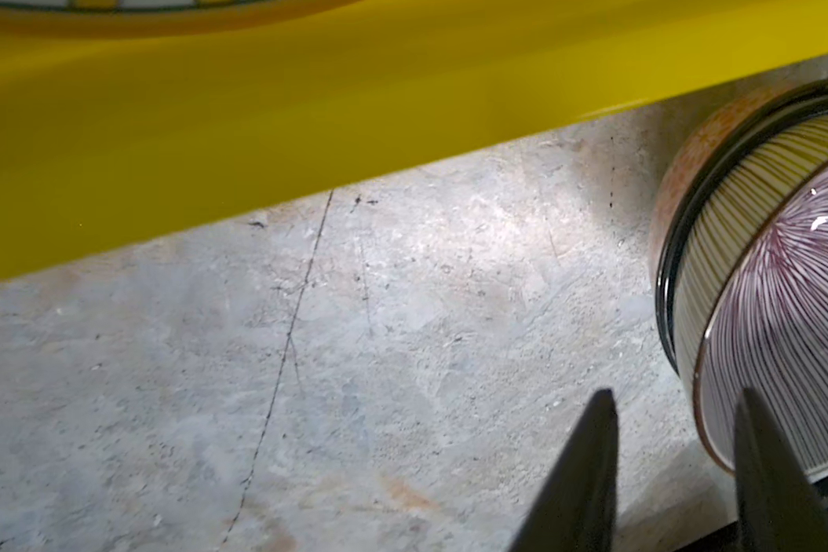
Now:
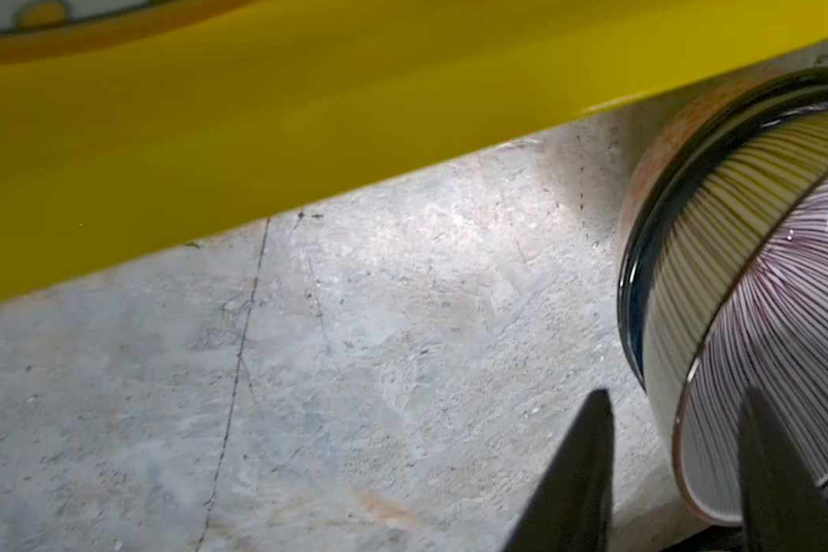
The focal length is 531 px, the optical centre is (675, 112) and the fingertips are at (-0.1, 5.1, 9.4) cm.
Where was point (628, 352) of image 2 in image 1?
[665, 335]
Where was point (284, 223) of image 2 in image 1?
[342, 207]
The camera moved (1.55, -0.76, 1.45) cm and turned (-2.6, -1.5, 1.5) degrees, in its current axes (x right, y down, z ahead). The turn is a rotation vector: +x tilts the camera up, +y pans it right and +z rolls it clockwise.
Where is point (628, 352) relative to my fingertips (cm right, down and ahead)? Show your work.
Match in image 1: (665, 335)
Lens distortion: small
Without the rotation = (665, 335) rotated by (2.6, 1.5, -1.5) degrees = (684, 307)
Disparity in x = 684 - 628 = 56 px
Pixels from centre = 684 - 675 = 9 px
Depth = (focal length * move right - pixels from centre * move ahead) / disparity = (531 * 1.55 - 9 * 1.45) / 56 = (823.05 - 13.05) / 56 = 810 / 56 = 14.5 cm
Right of the camera ~ -1.3 cm
Down from the camera ~ 6.1 cm
From the fingertips = (right, down, depth) - fingertips = (-1.3, 6.1, 14.5) - (-0.1, 5.1, 9.4) = (-1.2, 1.0, 5.1) cm
Between the fingers? no
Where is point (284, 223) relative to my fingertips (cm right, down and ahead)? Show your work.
Match in image 1: (342, 207)
Lens distortion: small
Without the rotation = (342, 207) rotated by (2.6, 1.5, -1.5) degrees = (366, 189)
Disparity in x = 366 - 284 = 82 px
Pixels from centre = 366 - 675 = -309 px
Depth = (focal length * move right - pixels from centre * move ahead) / disparity = (531 * 1.55 - (-309) * 1.45) / 82 = (823.05 - (-448.05)) / 82 = 1271.1 / 82 = 15.5 cm
Right of the camera ~ -11.4 cm
Down from the camera ~ 3.0 cm
From the fingertips = (right, down, depth) - fingertips = (-11.4, 3.0, 15.5) - (-0.1, 5.1, 9.4) = (-11.3, -2.1, 6.1) cm
Between the fingers? no
